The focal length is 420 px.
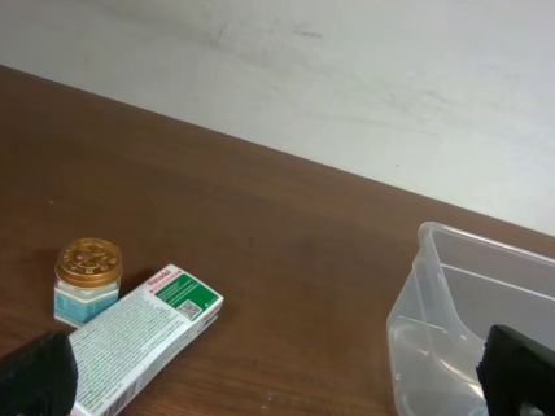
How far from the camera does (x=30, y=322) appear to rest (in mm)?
278

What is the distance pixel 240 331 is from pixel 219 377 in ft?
0.149

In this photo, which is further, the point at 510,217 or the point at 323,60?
the point at 510,217

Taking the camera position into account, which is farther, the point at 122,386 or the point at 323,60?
the point at 323,60

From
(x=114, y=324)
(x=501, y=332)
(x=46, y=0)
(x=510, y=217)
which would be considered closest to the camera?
(x=501, y=332)

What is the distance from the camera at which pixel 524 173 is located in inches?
24.12

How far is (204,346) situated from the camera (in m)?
0.299

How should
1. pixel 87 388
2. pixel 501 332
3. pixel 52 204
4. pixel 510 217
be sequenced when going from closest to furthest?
pixel 501 332
pixel 87 388
pixel 52 204
pixel 510 217

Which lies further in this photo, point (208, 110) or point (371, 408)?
point (208, 110)

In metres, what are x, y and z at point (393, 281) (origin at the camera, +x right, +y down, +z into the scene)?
(0.119, 0.075, 0.429)

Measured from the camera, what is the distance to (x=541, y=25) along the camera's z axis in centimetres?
51.9

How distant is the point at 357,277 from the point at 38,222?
0.295 metres

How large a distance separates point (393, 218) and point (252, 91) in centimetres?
26.7

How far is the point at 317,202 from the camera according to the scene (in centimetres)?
52.9

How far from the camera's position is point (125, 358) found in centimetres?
24.2

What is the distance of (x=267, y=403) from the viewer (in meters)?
0.275

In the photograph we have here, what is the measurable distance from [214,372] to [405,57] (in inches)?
18.39

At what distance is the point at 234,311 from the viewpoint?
336 mm

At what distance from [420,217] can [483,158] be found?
0.137m

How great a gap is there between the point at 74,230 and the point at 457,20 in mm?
508

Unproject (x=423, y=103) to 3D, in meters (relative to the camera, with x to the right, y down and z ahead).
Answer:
(0.204, -0.147, 0.583)

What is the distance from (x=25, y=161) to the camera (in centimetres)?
43.2

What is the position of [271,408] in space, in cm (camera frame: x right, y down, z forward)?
(-0.4, 12.9, 27.2)
